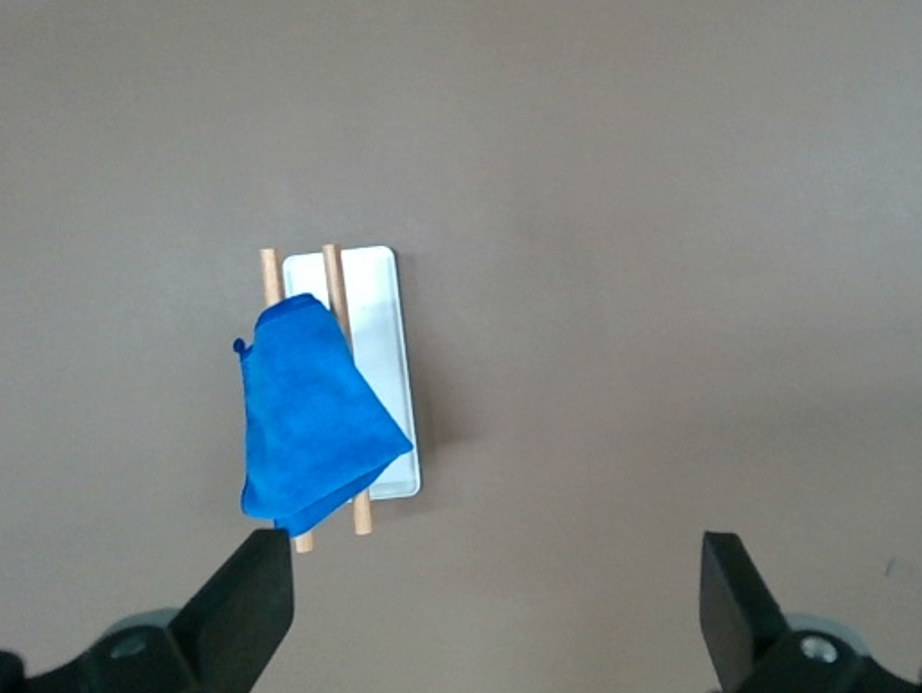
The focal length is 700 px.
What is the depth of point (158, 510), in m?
0.677
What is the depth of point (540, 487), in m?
0.678
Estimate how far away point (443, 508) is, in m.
0.678
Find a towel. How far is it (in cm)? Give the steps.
Pixel: (321, 438)
Opposite edges: (249, 347), (342, 502)
Apparent size = sqrt((342 - 249)^2 + (502 - 347)^2) = 181 px
True size: about 14.1 cm
Depth = focal length * true size / apparent size = 700 * 14.1 / 181 = 54.5 cm
